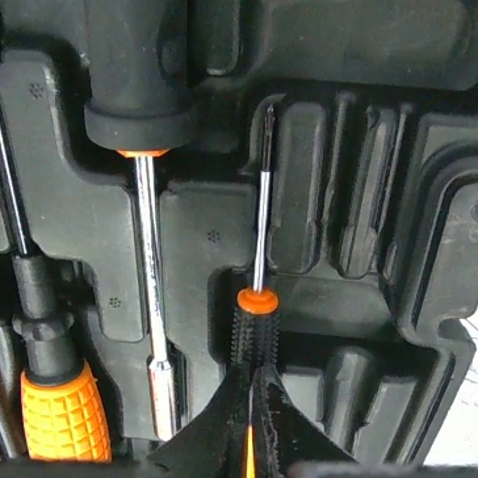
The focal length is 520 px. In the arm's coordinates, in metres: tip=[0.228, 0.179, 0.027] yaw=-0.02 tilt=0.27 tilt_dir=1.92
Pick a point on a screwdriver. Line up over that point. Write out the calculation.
Screwdriver: pixel (63, 418)
Spot straight below the gripper: (253, 362)
Gap right in the picture ≈ -0.060 m
Gap up in the picture ≈ -0.021 m
Picture right, in the arm's axes = (cos(yaw), sin(yaw)) = (cos(-0.02), sin(-0.02)) = (1.000, -0.020)
Picture up, in the arm's axes = (-sin(yaw), cos(yaw)) = (0.020, 1.000)
Move = gap right · picture right + gap up · picture up = -0.060 · (1.000, -0.020) + (-0.021) · (0.020, 1.000) = (-0.060, -0.020) m
Target = tip + move = (0.228, 0.179) + (-0.060, -0.020) = (0.168, 0.159) m
Length of the move = √((-0.060)² + (-0.020)²) = 0.063 m
Lined up to begin with (within 0.02 m)? 0.063 ≥ 0.02, so no
